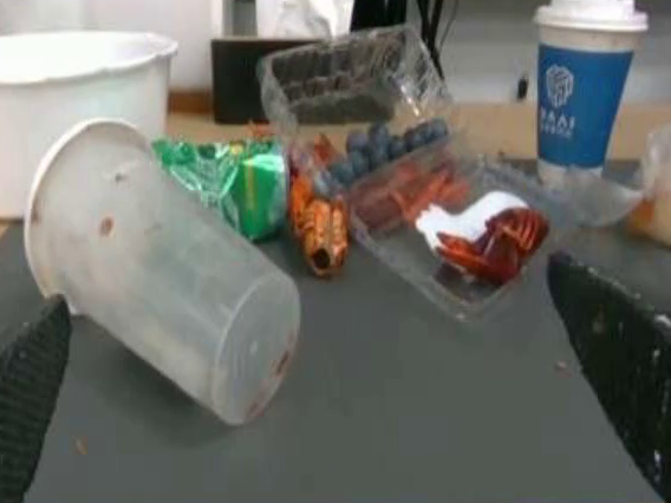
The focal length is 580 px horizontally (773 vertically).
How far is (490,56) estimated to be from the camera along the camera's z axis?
282.7 cm

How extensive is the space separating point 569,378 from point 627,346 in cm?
22.8

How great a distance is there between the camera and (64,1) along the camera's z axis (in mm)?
729

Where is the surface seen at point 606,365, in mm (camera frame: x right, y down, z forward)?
(47, 15, 110)

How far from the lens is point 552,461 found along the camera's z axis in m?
0.27

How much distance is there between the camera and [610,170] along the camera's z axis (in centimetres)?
61.4

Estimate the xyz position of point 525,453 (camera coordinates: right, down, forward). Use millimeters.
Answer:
(82, 67, 270)

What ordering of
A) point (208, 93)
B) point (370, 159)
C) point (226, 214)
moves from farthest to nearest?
point (208, 93) > point (370, 159) > point (226, 214)

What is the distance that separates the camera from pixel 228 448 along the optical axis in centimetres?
25.4

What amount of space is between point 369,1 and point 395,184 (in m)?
2.26

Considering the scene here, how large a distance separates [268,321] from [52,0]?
25.43 inches

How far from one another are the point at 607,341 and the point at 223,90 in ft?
2.04

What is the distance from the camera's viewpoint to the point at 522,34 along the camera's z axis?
9.258ft

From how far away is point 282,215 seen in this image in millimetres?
423

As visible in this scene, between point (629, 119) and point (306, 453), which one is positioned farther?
point (629, 119)

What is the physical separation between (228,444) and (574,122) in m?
0.41

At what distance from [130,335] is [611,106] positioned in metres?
0.45

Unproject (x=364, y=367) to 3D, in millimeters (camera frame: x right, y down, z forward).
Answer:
(14, 46, 312)

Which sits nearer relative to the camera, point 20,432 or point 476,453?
point 20,432

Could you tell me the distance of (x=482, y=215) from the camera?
0.47 meters

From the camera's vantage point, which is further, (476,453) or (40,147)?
(40,147)

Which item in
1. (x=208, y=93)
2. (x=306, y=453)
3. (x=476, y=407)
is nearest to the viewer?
(x=306, y=453)

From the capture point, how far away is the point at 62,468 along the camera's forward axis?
0.23 m
